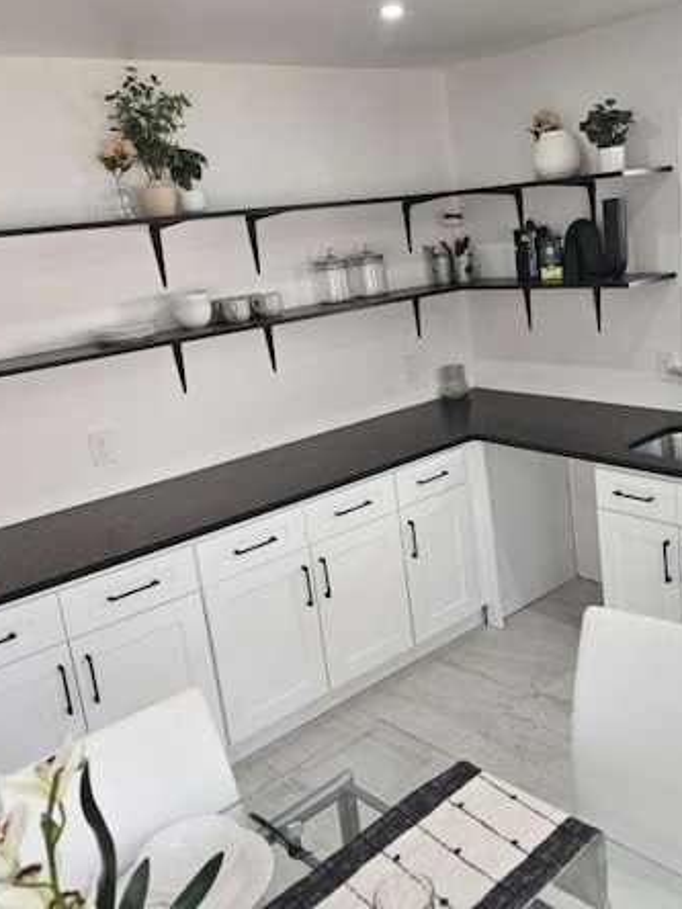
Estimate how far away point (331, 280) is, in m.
3.61
